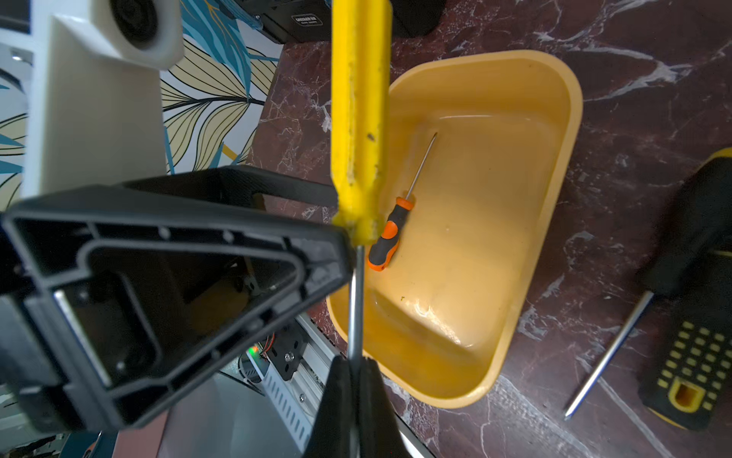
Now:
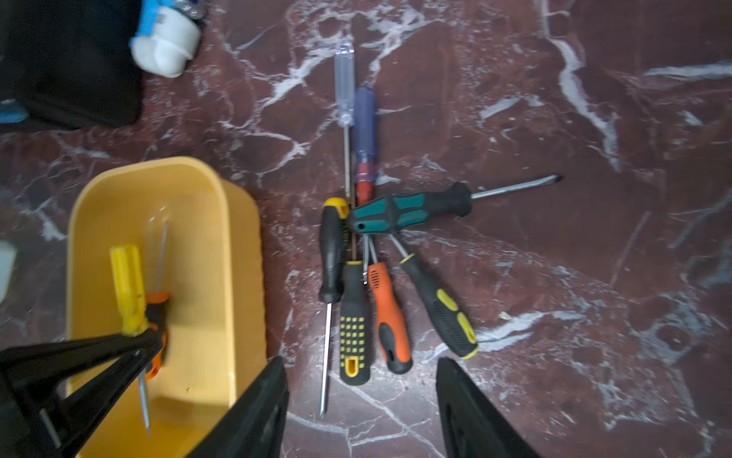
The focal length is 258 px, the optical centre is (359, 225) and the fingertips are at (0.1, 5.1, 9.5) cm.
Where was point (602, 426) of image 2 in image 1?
out of view
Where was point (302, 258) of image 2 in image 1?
[606, 221]
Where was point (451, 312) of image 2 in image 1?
out of view
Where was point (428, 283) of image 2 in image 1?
out of view
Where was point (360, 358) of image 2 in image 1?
[708, 393]
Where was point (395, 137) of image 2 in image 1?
out of view
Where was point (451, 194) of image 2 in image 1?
out of view
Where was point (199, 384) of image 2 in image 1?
[416, 298]
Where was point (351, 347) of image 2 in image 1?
[696, 371]
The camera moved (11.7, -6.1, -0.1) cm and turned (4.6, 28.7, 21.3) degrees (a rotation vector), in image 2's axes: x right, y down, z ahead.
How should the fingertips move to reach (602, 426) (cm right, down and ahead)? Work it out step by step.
In image 1: out of view, so can't triangulate
Depth by eye: about 19.4 cm
Right of the camera: about 18.3 cm
Down from the camera: about 14.2 cm
From the fingertips = (right, down, depth) - fingertips = (18.3, 14.2, 19.4) - (0.1, 5.1, 9.5) = (18.2, 9.1, 9.9) cm
If I closed now, would that point be between the fingertips? no
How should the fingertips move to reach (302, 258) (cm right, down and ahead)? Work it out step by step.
In image 1: (606, 221)
Lens distortion: small
Without the rotation = (606, 221) rotated by (-4.6, -28.7, -21.3) degrees = (420, 193)
Disparity in x = 420 - 302 = 118 px
Pixels from centre = 420 - 359 = 61 px
Depth = (focal length * move right - pixels from centre * move ahead) / disparity = (258 * 11.7 - 61 * (-0.1)) / 118 = (3018.6 - (-6.1)) / 118 = 3024.7 / 118 = 25.6 cm
Right of the camera: about -5.7 cm
Down from the camera: about 3.1 cm
From the fingertips = (right, down, depth) - fingertips = (-5.7, 3.1, 25.6) - (0.1, 5.1, 9.5) = (-5.8, -2.0, 16.1) cm
If I closed now, would that point be between the fingertips? no
